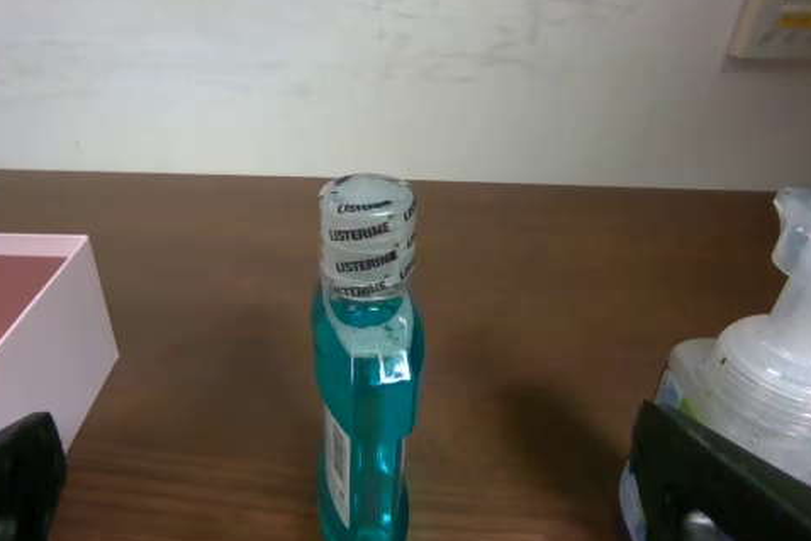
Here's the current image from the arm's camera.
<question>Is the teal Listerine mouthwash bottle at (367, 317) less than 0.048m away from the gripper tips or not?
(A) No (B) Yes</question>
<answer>(A)</answer>
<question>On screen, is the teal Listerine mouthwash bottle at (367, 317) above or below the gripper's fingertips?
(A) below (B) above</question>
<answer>(B)</answer>
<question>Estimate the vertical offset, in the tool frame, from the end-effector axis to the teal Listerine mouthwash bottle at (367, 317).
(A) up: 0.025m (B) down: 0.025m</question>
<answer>(B)</answer>
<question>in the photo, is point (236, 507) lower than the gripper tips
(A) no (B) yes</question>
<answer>(B)</answer>
